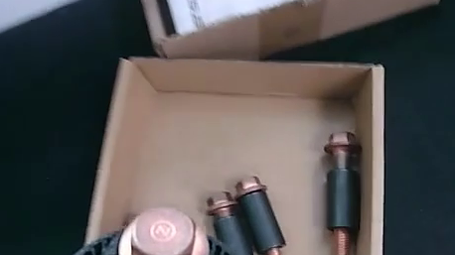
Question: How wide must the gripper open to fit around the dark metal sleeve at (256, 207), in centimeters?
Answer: About 1.5 cm.

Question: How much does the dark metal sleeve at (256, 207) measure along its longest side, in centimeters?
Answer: It comes to about 3.3 cm.

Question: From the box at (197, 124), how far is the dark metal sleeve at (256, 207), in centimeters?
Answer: That's roughly 7.4 cm.

